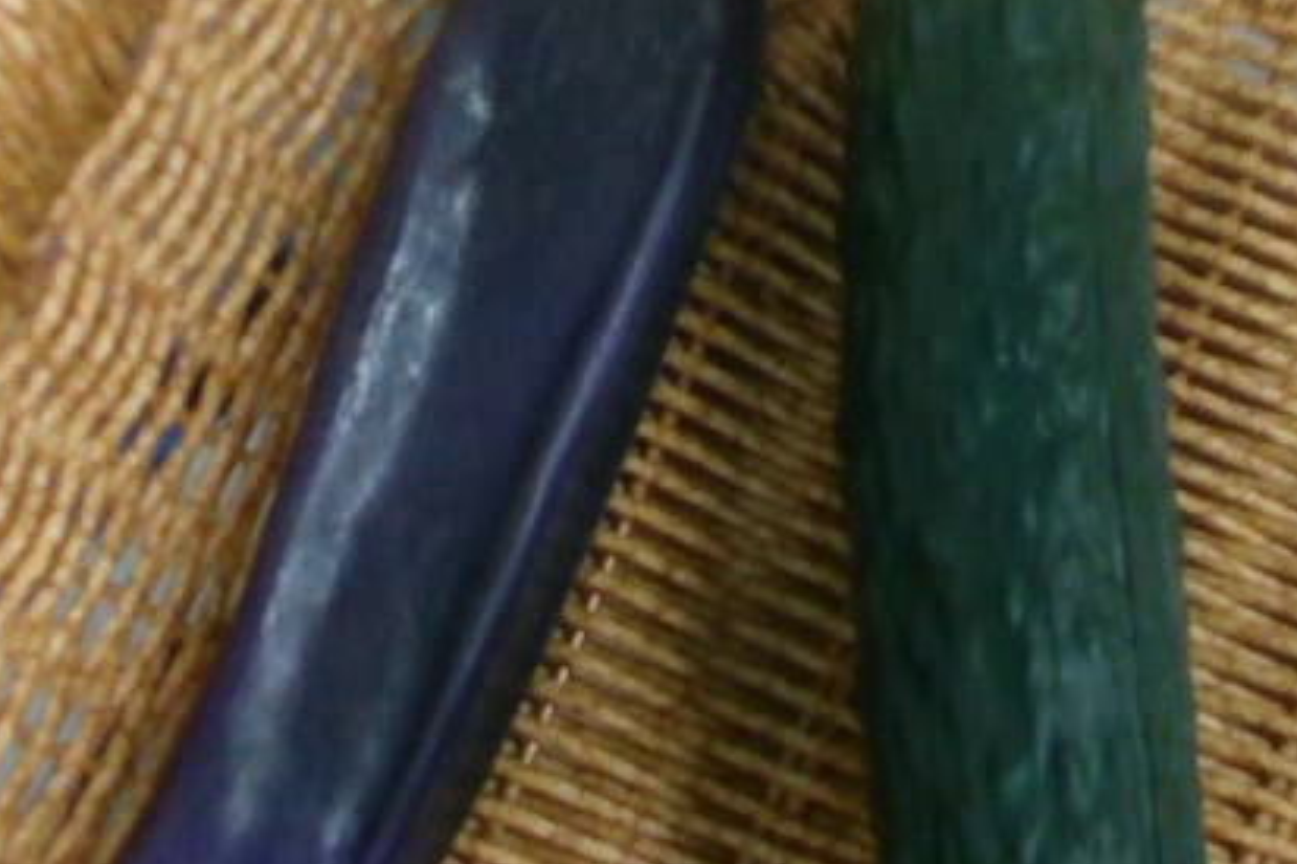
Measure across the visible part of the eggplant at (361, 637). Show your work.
Actual span ≈ 3.3 cm
Edges: (250, 590), (516, 703)
Span in the image = √((516 − 250)² + (703 − 590)²) = 289 px
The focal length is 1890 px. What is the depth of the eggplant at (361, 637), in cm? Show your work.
Distance = focal length × actual span / span in the image = 1890 × 3.3 / 289 = 21.6 cm
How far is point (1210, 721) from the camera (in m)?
0.244
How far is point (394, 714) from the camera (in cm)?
21.1
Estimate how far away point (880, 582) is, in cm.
20.5
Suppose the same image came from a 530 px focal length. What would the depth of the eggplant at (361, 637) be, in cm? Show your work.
Distance = focal length × actual span / span in the image = 530 × 3.3 / 289 = 6.1 cm
